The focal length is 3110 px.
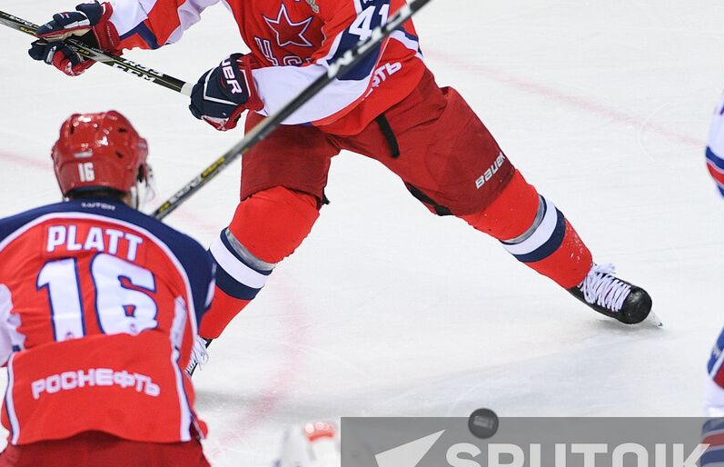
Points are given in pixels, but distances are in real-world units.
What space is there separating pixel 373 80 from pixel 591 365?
2.89 feet

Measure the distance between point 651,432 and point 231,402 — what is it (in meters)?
0.99

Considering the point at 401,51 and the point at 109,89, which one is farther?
the point at 109,89

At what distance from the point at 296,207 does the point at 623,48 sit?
4.68 metres

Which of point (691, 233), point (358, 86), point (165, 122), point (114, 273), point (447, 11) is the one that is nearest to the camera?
point (114, 273)

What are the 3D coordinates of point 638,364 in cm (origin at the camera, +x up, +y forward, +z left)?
(-31, 726, -64)

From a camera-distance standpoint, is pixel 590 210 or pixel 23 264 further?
pixel 590 210

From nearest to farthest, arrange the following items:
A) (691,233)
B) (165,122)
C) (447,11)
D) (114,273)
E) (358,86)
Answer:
(114,273)
(358,86)
(691,233)
(165,122)
(447,11)

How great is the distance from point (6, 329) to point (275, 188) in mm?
2330

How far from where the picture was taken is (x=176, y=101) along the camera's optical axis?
1089 cm

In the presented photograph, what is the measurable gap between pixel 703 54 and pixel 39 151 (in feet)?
8.64

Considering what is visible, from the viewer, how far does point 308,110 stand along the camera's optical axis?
6.95 meters

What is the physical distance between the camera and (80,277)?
4.60 meters

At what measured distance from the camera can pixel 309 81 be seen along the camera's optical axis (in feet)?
22.7

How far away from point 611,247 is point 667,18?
381 cm

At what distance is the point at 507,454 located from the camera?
258 inches

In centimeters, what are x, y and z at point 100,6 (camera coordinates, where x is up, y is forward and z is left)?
(54, 745, 63)

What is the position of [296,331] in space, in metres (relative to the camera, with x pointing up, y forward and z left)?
(-0.24, 7.76, 0.16)

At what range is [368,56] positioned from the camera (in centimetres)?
665

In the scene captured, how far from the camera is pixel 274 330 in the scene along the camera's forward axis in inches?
306

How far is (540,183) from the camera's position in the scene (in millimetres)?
9270

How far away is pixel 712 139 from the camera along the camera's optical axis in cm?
508

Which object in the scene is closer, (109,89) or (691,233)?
(691,233)
